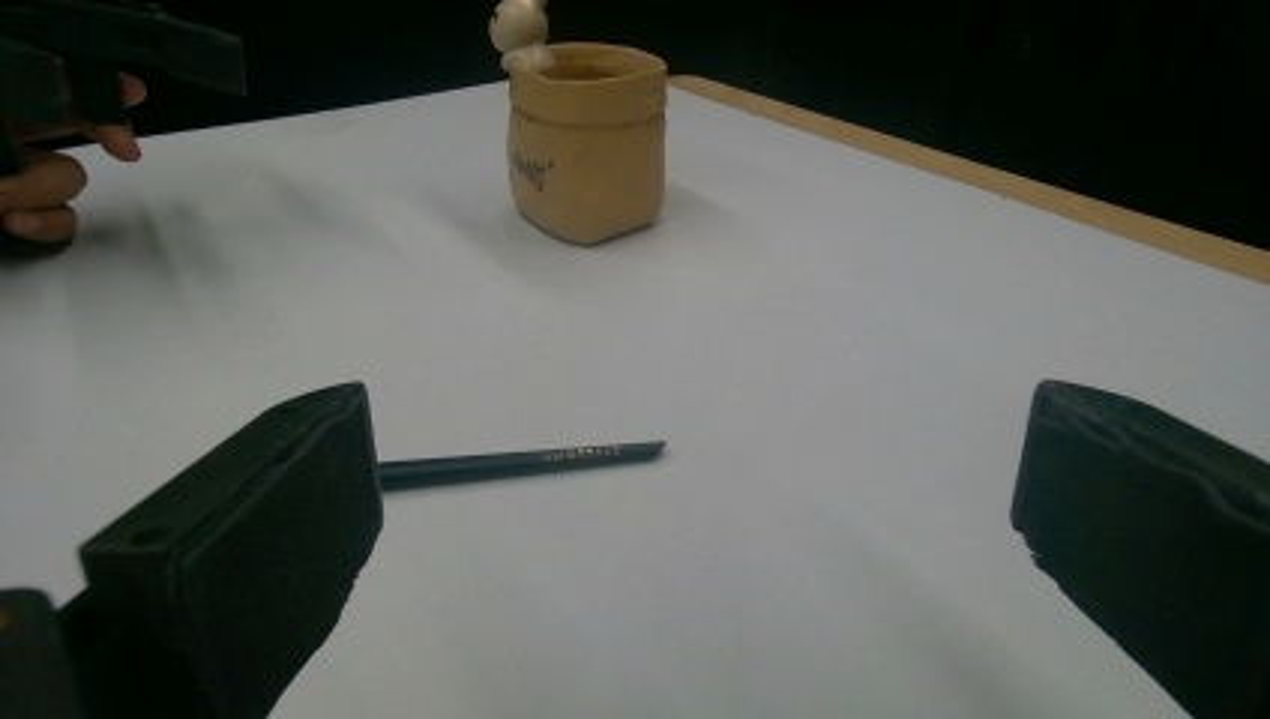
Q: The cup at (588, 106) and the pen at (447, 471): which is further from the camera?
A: the cup
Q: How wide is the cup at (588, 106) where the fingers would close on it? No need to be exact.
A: 8 centimetres
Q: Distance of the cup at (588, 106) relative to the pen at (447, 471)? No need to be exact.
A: 17 centimetres
